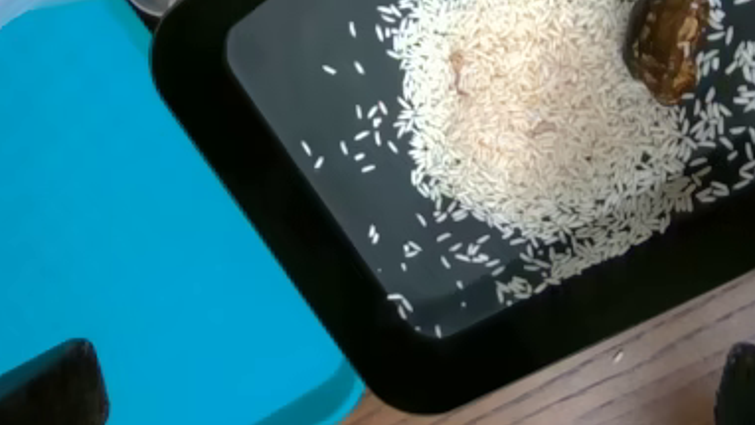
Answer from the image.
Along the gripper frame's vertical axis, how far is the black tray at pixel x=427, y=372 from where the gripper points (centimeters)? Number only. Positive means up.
-13.4
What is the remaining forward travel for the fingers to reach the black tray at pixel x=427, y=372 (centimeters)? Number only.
13.8
